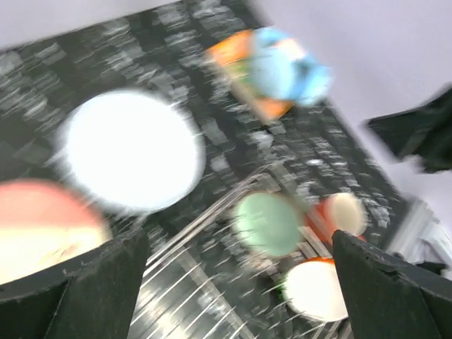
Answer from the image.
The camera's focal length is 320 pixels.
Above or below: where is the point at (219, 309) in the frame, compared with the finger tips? below
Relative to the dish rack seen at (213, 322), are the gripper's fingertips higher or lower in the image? higher
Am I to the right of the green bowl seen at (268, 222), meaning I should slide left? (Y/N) N
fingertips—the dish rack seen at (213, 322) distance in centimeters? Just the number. 40.5
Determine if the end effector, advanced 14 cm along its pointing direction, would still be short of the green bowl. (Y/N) Y
